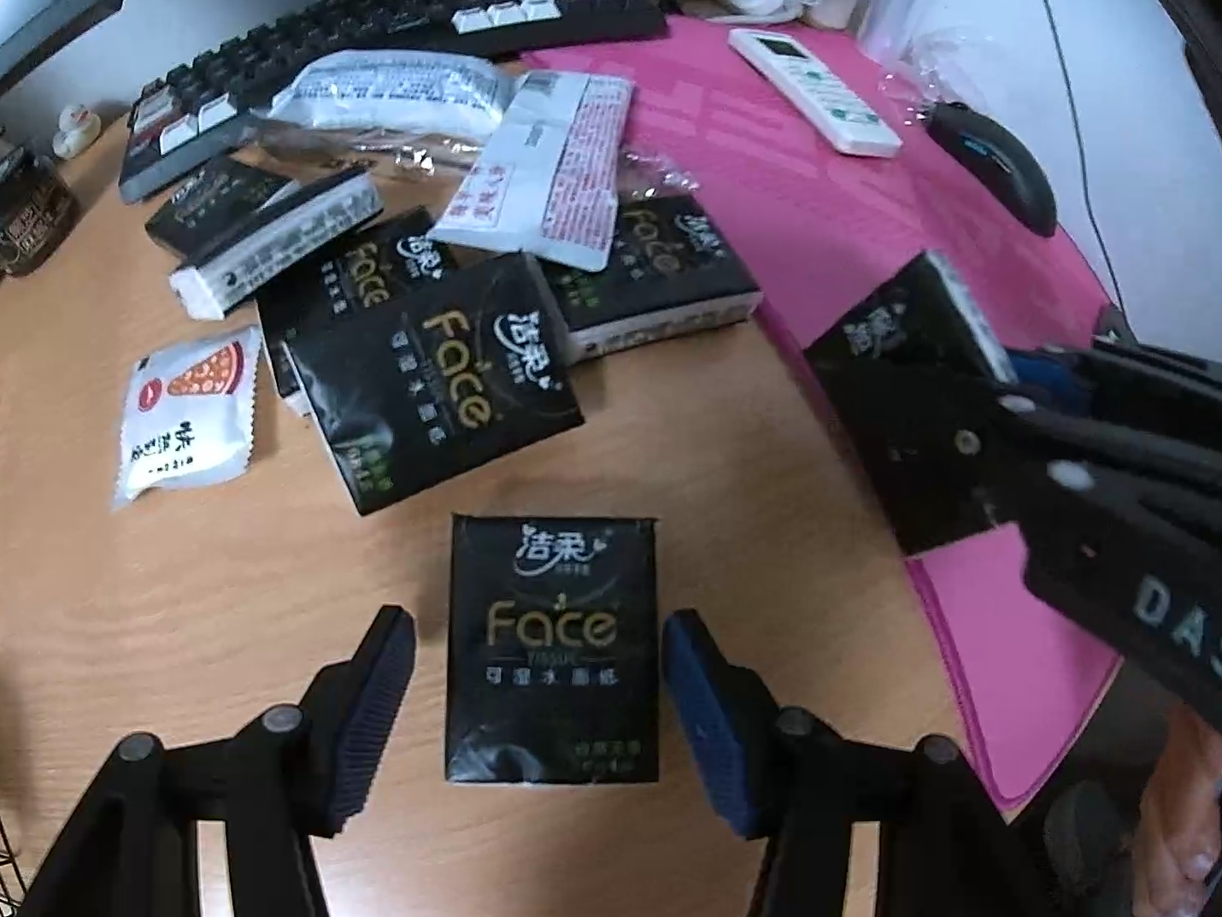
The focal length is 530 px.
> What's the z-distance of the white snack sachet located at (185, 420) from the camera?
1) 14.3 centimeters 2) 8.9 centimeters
1
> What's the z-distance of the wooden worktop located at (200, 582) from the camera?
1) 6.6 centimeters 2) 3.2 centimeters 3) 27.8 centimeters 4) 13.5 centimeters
4
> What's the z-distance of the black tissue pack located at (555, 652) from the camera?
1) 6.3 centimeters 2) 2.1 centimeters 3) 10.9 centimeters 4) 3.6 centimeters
3
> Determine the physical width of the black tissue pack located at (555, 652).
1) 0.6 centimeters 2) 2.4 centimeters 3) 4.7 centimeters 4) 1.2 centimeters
3
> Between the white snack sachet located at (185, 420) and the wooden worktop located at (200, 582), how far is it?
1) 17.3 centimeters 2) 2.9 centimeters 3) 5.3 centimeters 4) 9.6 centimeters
3
